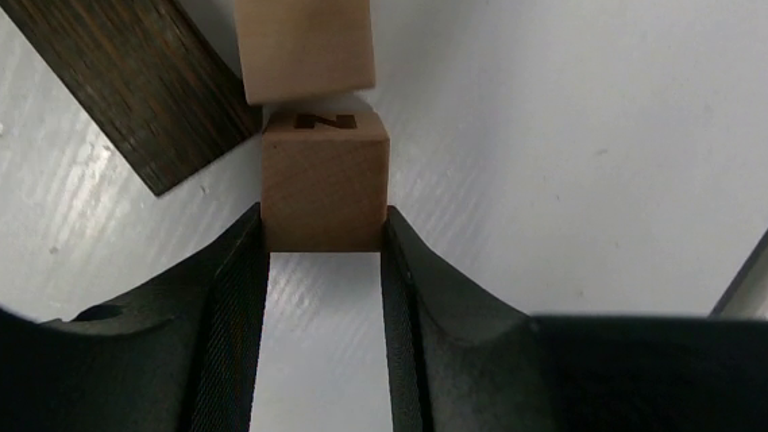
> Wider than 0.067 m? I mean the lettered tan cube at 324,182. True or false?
false
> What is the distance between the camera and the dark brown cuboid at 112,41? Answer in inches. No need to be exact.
4 in
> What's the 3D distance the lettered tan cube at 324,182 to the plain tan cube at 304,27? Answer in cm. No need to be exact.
4 cm
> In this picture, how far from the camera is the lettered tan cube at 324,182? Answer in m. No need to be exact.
0.13 m
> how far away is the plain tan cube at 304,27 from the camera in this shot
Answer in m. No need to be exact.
0.12 m
